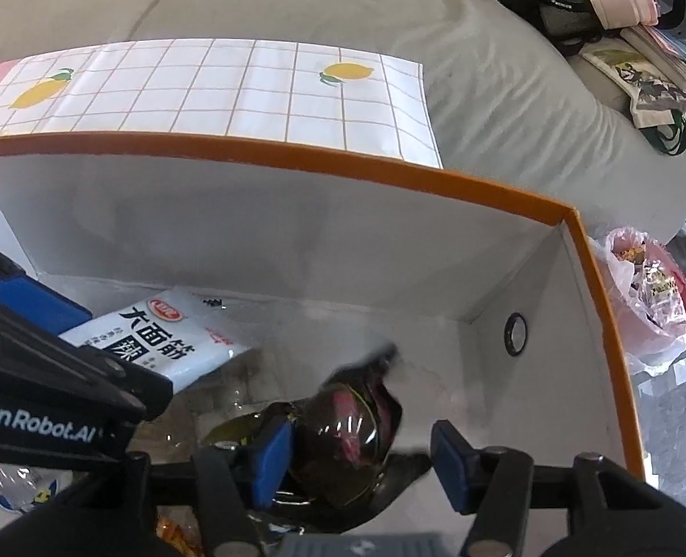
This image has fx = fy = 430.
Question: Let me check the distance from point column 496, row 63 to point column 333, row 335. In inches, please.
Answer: around 19.8 inches

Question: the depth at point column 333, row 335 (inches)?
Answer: around 9.5 inches

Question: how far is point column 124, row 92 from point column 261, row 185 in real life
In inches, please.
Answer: around 11.3 inches

